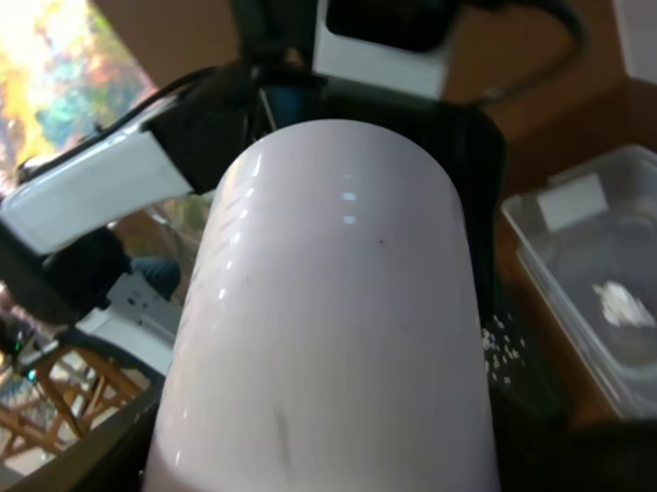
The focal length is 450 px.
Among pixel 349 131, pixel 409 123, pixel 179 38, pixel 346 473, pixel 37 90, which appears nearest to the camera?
pixel 346 473

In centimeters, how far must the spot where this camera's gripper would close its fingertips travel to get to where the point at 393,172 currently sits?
5.3

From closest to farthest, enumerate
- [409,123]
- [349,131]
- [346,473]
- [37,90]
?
[346,473], [349,131], [409,123], [37,90]

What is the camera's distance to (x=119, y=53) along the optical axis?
2.172 metres

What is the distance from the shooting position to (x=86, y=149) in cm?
31.9

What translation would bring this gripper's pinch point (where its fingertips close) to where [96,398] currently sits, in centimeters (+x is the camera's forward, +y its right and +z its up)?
(216.8, -120.7, -76.2)

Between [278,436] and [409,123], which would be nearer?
[278,436]

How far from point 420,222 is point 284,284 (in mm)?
32

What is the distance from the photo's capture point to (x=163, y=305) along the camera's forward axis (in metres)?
0.448

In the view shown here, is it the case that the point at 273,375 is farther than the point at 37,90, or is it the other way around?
the point at 37,90

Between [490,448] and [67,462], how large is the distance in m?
0.068

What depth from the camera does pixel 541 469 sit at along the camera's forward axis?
0.248 ft

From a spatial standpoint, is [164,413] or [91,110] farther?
[91,110]

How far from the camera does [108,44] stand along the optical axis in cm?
215.0

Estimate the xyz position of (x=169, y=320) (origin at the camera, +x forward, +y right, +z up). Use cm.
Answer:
(44.2, -16.1, -7.5)

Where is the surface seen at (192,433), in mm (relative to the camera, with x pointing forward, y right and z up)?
(66, -21, -29)

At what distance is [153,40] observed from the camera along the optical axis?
2.606 ft

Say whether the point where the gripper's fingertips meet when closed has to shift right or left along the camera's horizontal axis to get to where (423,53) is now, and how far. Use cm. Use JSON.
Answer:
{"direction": "right", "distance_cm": 3.9}

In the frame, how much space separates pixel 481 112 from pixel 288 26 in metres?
0.108

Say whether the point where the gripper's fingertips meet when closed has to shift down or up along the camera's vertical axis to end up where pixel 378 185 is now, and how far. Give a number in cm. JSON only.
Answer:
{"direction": "up", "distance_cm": 4.7}

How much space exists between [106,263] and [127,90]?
2.181 metres

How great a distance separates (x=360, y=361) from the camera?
0.068 metres

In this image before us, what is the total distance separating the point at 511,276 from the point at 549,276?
0.164 m

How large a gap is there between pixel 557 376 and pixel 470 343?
51.1cm

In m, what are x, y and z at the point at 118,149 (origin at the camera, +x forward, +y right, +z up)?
(0.294, -0.142, 0.065)

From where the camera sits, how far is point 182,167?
0.943 ft

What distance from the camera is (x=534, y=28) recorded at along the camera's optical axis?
2.738 ft
